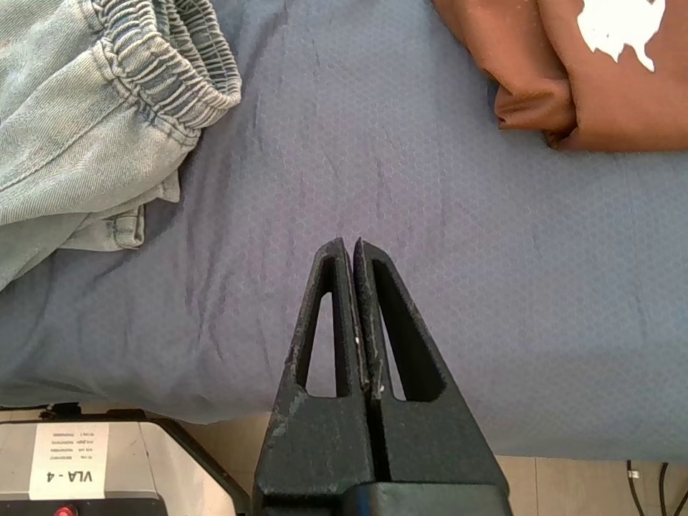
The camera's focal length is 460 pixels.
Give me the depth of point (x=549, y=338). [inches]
11.4in

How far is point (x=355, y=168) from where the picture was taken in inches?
12.1in

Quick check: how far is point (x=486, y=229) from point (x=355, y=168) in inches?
3.7in

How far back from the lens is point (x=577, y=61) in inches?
11.1in

